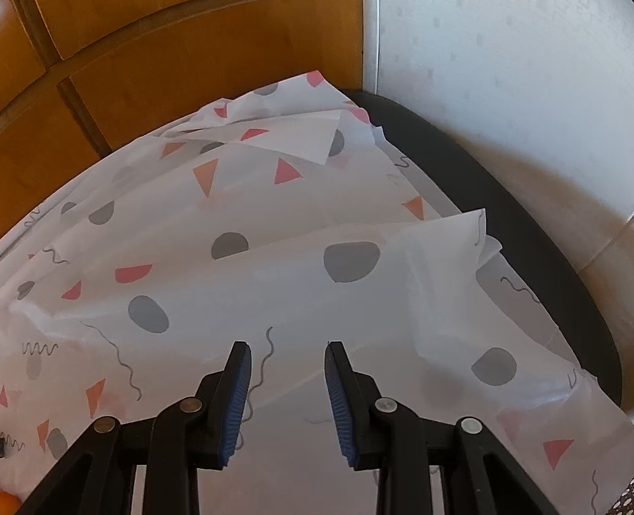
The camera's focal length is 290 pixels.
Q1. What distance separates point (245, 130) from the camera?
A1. Point (245, 130) sits about 25.9 cm away.

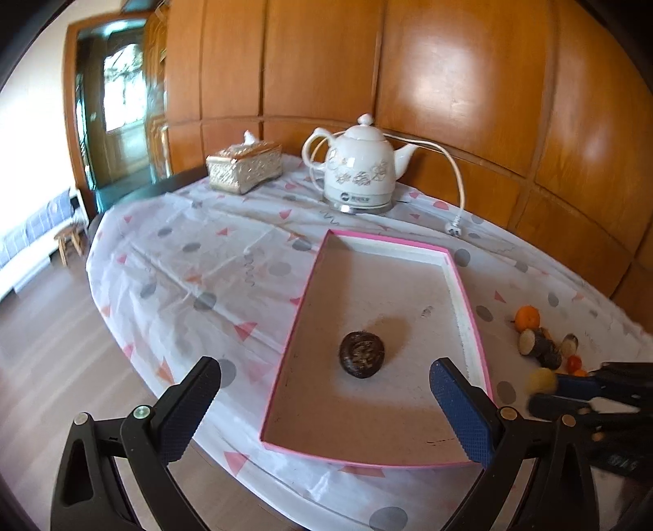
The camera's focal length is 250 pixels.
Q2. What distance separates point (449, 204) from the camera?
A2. Point (449, 204) sits about 49.4 cm away.

